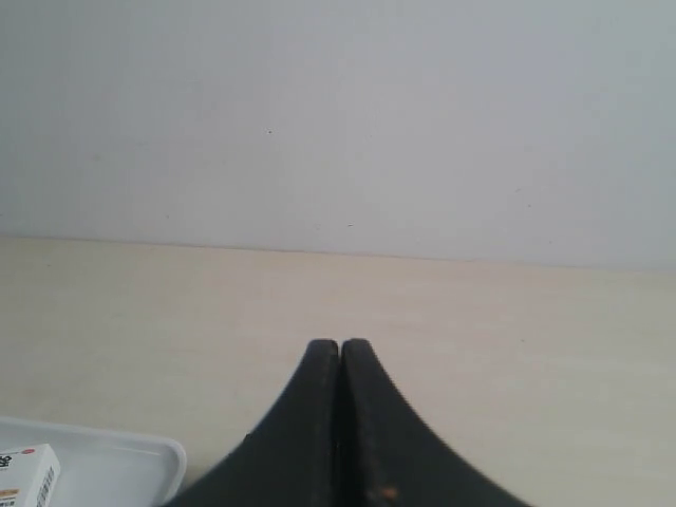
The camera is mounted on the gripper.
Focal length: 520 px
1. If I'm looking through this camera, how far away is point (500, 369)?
approx. 504 mm
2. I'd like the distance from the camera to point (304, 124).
approx. 623 mm
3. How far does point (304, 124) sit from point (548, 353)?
approx. 367 mm
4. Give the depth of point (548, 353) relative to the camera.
approx. 521 mm
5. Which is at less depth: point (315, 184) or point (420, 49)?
point (420, 49)
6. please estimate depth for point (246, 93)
approx. 617 mm
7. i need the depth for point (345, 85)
approx. 588 mm
